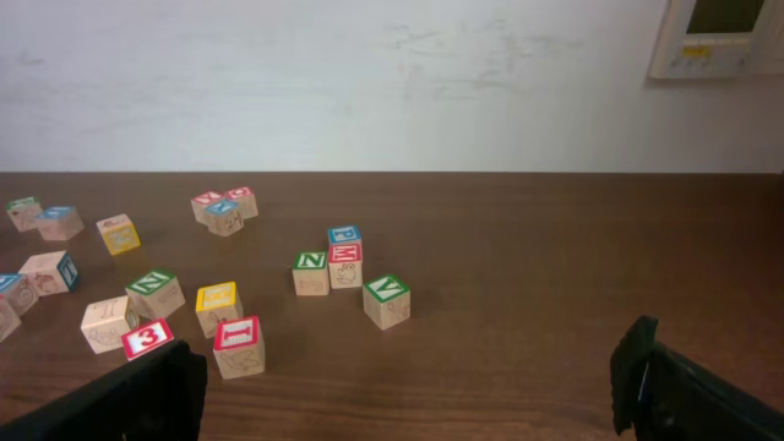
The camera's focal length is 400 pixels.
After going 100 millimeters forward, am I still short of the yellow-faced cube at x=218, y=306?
yes
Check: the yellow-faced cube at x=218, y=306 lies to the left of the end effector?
yes
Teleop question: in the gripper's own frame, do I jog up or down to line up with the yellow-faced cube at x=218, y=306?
down
